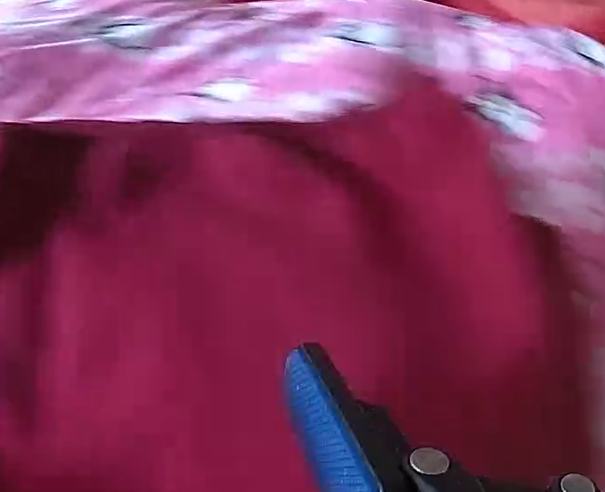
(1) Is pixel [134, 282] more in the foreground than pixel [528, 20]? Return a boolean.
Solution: True
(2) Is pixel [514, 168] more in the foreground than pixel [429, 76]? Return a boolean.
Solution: True
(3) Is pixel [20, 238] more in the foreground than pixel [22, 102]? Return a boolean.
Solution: True
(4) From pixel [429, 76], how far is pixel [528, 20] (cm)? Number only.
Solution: 34.7
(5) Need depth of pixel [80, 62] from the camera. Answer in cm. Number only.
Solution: 36.2
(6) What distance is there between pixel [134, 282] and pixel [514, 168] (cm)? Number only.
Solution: 21.9
